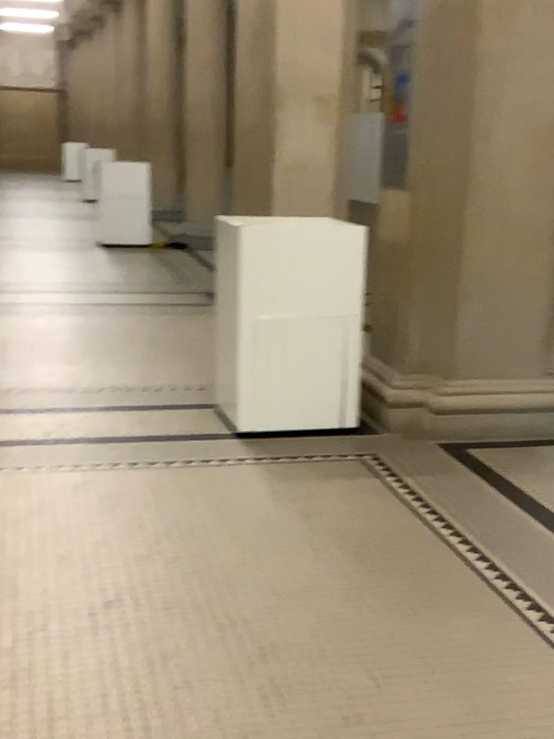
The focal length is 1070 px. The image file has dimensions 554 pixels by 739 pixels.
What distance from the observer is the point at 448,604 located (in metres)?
3.29

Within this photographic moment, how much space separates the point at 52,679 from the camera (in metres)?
2.76

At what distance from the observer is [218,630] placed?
10.1ft

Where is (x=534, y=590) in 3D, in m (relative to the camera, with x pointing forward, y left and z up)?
(3.41, -0.83, -0.71)

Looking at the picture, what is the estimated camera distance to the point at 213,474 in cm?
451

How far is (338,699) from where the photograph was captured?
270 centimetres

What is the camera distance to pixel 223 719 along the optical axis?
2.59 m

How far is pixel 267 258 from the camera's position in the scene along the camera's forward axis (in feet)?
16.3

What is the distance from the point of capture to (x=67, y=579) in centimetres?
340

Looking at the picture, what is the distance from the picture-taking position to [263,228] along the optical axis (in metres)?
5.02
